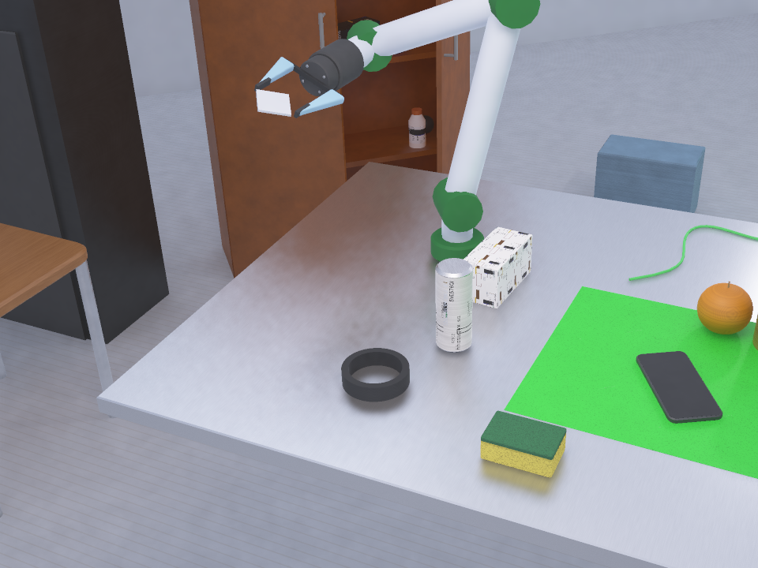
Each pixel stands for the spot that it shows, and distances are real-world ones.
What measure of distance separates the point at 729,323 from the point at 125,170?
1693mm

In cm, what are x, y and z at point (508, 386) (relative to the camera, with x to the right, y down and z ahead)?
(18.0, 14.2, 136.7)

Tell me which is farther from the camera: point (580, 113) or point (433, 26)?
point (580, 113)

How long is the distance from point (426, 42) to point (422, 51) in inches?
48.06

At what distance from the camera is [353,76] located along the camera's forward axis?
5.302 feet

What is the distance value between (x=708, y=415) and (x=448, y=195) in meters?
0.559

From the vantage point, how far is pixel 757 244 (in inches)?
66.45

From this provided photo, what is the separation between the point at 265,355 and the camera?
145.4 cm

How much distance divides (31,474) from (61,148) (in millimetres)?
772

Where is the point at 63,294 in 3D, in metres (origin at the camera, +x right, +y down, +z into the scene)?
(-0.841, 0.028, 2.624)

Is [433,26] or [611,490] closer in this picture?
[611,490]

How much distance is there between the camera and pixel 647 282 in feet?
5.221

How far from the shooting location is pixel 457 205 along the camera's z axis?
63.34 inches

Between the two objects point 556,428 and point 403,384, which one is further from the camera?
point 403,384

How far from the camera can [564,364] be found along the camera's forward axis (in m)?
1.405

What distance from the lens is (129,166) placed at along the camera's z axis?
2601 millimetres

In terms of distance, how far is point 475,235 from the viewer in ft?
5.508

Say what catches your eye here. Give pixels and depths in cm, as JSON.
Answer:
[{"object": "box", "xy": [500, 265], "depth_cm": 151.6}, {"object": "phone", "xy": [678, 387], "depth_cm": 133.6}]
